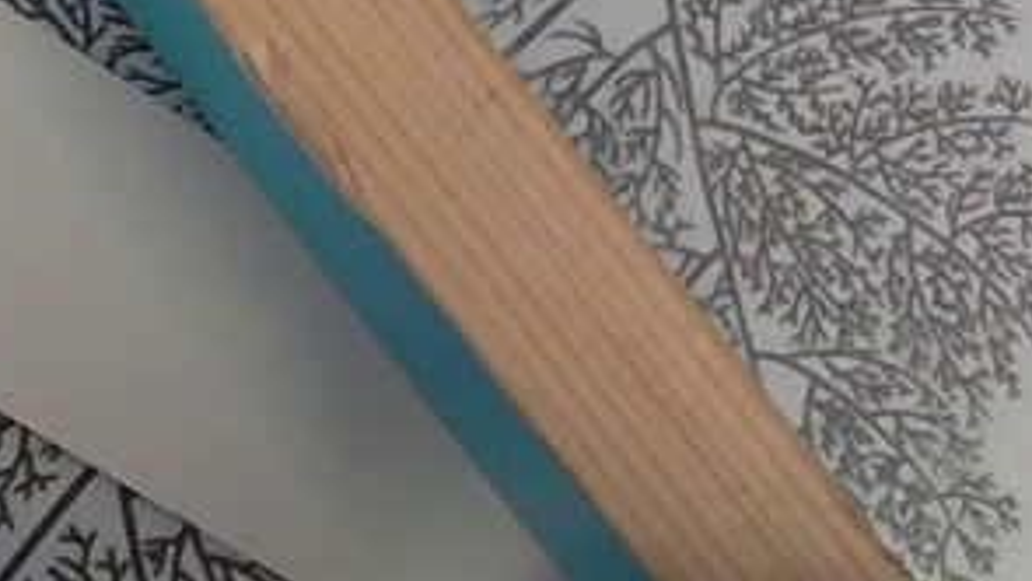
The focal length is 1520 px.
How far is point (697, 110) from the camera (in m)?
0.126
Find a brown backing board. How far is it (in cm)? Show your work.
Location: (400, 103)
Opposite edges: (303, 143), (465, 15)
Apparent size = sqrt((465 - 303)**2 + (143 - 15)**2) = 206 px
Actual size ~ 1.5 cm
Distance from the camera = focal length * actual size / apparent size = 1520 * 1.5 / 206 = 11.1 cm
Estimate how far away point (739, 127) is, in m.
0.127
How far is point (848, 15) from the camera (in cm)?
13.2
